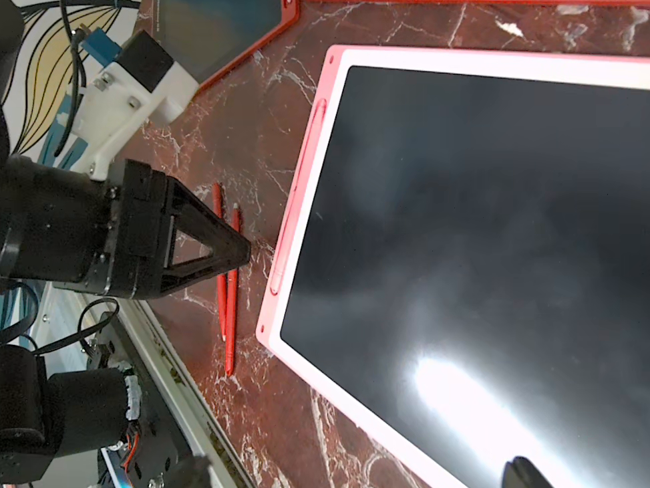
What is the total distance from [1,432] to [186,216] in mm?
196

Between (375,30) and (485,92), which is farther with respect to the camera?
(375,30)

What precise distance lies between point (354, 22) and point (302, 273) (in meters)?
0.150

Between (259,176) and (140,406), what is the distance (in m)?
0.222

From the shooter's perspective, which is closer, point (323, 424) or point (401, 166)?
point (401, 166)

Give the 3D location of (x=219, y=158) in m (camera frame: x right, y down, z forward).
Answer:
(-0.086, -0.067, 0.375)

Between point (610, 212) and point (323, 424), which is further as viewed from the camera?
point (323, 424)

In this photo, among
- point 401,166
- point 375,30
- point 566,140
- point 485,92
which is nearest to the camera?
point 566,140

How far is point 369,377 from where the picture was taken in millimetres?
242

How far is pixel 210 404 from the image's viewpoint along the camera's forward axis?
355 millimetres

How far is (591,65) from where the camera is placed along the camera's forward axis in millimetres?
175

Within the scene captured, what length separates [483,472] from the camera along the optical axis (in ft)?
0.638

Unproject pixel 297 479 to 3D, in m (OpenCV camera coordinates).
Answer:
(-0.016, 0.132, 0.281)

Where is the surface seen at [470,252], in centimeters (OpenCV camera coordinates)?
(6.8, 0.3, 20.6)

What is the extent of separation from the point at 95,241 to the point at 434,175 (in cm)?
17.7

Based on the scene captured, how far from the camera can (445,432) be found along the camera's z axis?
20.9 centimetres

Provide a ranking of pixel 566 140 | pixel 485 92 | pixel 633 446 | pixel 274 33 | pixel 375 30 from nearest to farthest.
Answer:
1. pixel 633 446
2. pixel 566 140
3. pixel 485 92
4. pixel 375 30
5. pixel 274 33

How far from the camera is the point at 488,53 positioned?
20.7 cm

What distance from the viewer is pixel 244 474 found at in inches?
12.68

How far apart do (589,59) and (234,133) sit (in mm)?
260

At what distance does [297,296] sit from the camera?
287mm

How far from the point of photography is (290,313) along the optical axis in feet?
0.955

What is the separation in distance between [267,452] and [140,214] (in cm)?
16.5
